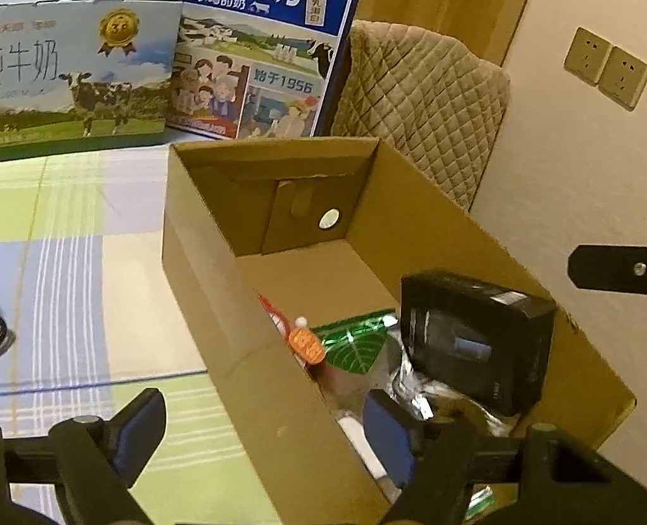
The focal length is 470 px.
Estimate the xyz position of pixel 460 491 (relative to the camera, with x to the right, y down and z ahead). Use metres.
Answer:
(0.025, 0.039, 0.073)

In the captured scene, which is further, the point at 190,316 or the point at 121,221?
the point at 121,221

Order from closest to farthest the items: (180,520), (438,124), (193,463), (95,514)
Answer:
(95,514), (180,520), (193,463), (438,124)

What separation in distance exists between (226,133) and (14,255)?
13.30 inches

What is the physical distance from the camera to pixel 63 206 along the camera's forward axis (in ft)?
1.443

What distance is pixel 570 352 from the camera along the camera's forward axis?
0.310m

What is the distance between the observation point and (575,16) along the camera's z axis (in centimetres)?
70.1

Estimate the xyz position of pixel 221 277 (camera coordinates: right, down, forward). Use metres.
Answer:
(-0.061, 0.009, 0.279)

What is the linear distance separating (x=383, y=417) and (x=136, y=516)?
0.252 ft

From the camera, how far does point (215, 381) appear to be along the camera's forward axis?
1.092ft

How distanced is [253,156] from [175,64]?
285 millimetres

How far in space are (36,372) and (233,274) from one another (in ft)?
0.591

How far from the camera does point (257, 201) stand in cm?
42.0

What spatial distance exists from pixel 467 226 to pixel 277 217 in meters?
0.176

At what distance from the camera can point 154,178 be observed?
20.49 inches

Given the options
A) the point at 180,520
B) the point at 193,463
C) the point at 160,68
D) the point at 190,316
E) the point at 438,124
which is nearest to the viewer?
the point at 180,520

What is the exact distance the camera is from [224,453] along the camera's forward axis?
0.302m

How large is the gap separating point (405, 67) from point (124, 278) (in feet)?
1.859

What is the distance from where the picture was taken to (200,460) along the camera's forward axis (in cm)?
29.1

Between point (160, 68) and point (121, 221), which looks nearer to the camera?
point (121, 221)

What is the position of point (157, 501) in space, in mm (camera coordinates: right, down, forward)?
(-102, 152, 259)

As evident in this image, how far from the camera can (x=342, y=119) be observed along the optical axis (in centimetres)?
72.4
